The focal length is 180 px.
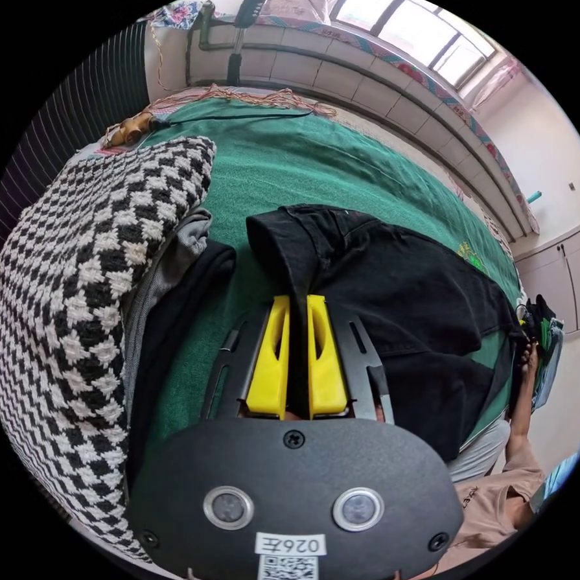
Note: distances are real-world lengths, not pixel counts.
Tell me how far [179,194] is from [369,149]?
533mm

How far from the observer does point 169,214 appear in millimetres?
151

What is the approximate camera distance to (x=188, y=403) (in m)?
0.192

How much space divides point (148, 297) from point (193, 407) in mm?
153

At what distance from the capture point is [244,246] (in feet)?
0.900

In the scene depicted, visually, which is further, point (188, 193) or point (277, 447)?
point (188, 193)

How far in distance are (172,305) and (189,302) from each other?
0.022 m

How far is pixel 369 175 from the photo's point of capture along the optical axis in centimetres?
41.0

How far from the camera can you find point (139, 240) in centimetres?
12.4

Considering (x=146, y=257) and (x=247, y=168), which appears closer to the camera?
(x=146, y=257)

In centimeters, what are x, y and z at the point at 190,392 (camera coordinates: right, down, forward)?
(-13.5, 13.3, 19.8)

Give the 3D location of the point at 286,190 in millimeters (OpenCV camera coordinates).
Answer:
(-9, -193, 328)

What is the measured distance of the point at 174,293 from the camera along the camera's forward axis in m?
0.193

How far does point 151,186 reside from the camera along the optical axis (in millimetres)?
136

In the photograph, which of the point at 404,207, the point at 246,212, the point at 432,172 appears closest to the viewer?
the point at 246,212

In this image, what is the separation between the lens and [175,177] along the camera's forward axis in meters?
0.160

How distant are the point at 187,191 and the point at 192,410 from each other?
10.70 inches

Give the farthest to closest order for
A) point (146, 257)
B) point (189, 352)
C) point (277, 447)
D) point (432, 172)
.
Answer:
point (432, 172) > point (189, 352) > point (146, 257) > point (277, 447)

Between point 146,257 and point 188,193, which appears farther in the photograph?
point 188,193

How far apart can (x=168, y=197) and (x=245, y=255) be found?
0.140m

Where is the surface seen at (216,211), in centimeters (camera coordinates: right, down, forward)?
(-12.5, -13.3, 28.0)

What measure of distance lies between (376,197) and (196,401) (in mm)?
540

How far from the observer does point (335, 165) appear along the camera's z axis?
393 millimetres
